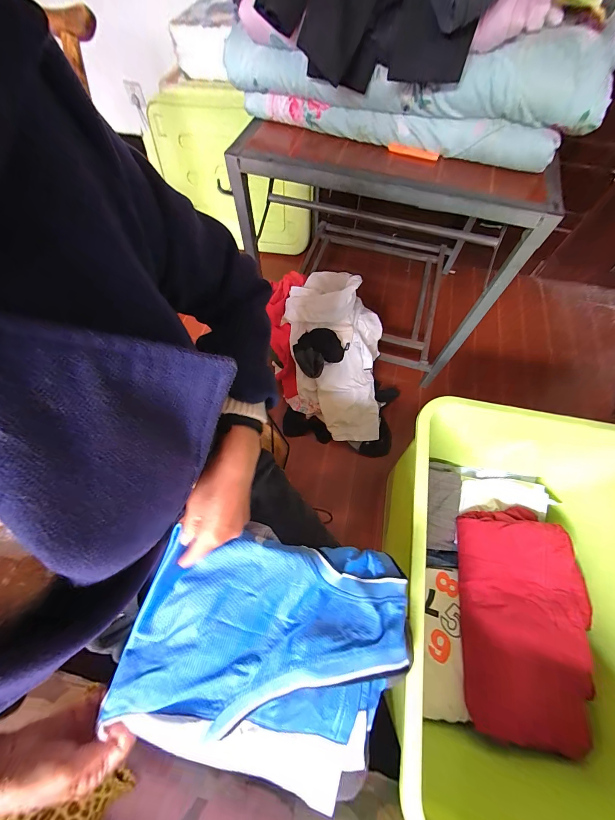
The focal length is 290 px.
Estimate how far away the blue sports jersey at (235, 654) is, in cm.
33.8
